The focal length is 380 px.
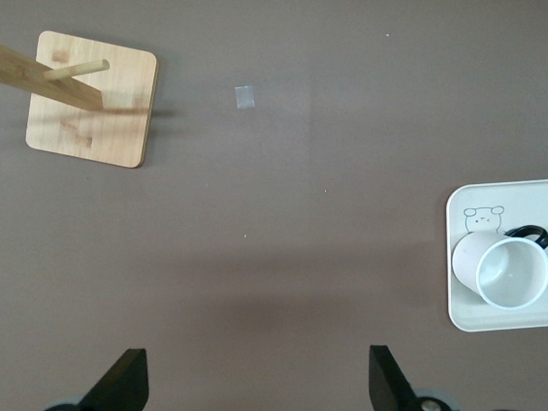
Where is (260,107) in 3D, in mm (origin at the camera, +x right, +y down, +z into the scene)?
(-18, -137, 527)

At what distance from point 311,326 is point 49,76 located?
0.452 meters

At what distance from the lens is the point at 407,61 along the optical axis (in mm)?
519

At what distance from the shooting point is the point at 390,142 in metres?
0.529

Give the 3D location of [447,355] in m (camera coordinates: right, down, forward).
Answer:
(0.264, 0.228, 0.555)

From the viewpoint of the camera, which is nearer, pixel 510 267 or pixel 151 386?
pixel 510 267

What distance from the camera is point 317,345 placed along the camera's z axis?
55.6cm

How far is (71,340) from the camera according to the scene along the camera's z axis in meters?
0.559

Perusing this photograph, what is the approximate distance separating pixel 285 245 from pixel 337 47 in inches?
11.23

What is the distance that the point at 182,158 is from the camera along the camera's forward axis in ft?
1.752

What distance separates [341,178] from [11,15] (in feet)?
1.646

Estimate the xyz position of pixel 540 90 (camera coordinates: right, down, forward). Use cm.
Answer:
(37.7, -16.3, 52.0)

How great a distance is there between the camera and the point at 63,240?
1.792 ft

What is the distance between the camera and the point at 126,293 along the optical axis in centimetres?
55.2

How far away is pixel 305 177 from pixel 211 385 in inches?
13.45

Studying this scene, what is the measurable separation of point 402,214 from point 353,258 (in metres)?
0.095

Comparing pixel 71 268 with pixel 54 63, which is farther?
pixel 71 268

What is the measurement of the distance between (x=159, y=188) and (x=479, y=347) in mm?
532

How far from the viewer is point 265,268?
546 mm

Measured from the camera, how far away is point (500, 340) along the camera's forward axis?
1.812 feet
